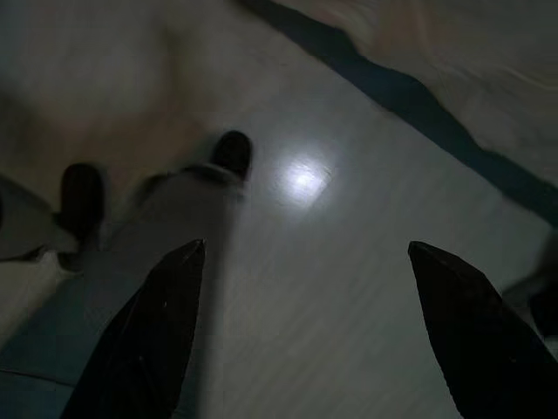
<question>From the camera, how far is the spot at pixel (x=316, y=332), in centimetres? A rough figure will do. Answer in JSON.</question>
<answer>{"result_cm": 68}</answer>
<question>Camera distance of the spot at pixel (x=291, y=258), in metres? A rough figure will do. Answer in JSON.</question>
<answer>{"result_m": 0.65}</answer>
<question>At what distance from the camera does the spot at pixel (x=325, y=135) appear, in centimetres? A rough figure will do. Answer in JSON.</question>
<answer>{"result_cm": 61}</answer>
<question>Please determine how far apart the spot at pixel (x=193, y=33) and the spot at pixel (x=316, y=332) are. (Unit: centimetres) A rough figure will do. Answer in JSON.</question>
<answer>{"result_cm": 57}</answer>
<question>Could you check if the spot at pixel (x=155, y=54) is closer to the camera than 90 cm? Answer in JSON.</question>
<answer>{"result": true}</answer>
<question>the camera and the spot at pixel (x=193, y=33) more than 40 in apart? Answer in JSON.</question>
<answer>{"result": false}</answer>
